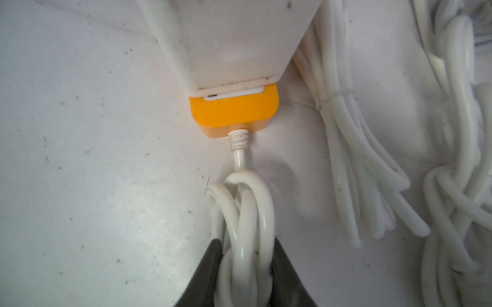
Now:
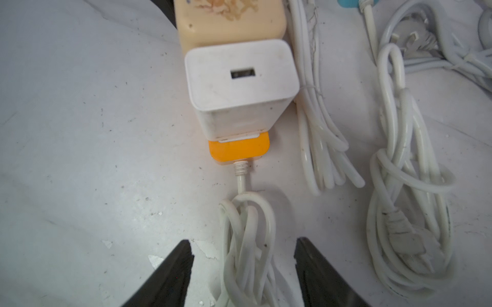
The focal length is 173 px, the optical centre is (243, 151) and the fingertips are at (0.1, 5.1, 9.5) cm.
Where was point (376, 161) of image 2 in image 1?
[435, 189]
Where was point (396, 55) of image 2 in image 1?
[466, 32]
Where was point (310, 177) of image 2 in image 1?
[348, 215]
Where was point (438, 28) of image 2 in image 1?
out of view
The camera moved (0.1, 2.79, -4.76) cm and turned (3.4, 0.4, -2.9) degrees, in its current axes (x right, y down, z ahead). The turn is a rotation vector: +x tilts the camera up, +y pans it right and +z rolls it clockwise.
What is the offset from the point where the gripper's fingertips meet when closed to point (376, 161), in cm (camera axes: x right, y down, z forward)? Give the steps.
In image 1: (435, 189)
Lens distortion: small
Corrected for the turn = (435, 189) rotated by (-3.4, -0.4, 2.9) degrees = (433, 209)
Disparity in x = 433 − 376 = 57 px
Pixels from centre = 433 − 243 = 190 px
Depth = (focal length × move right − pixels from centre × move ahead) ÷ disparity = (173 × 0.1 − 190 × (-4.76)) ÷ 57 = (17.3 − (-904.4)) ÷ 57 = 921.7 ÷ 57 = 16.2 cm
Right of the camera = (x − centre x) × depth ÷ focal length = (376 − 243) × 16.2 ÷ 173 = 12.5 cm
Down from the camera = (y − centre y) × depth ÷ focal length = (161 − 151) × 16.2 ÷ 173 = 0.9 cm
From the fingertips = (right, down, depth) − fingertips = (12.5, 0.9, 16.2) − (0.1, 5.1, 9.5) = (12.4, -4.2, 6.7) cm
Would the fingertips close on that exact spot? no
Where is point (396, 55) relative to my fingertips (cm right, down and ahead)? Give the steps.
In image 1: (466, 32)
Lens distortion: small
Corrected for the turn = (466, 32) rotated by (-3.4, -0.4, 2.9) degrees = (460, 58)
Disparity in x = 460 − 396 = 64 px
Pixels from centre = 460 − 243 = 217 px
Depth = (focal length × move right − pixels from centre × move ahead) ÷ disparity = (173 × 0.1 − 217 × (-4.76)) ÷ 64 = (17.3 − (-1032.92)) ÷ 64 = 1050.22 ÷ 64 = 16.4 cm
Right of the camera ≈ 14.5 cm
Down from the camera ≈ -8.5 cm
From the fingertips = (right, down, depth) − fingertips = (14.5, -8.5, 16.4) − (0.1, 5.1, 9.5) = (14.4, -13.6, 6.9) cm
Would the fingertips close on that exact spot? no
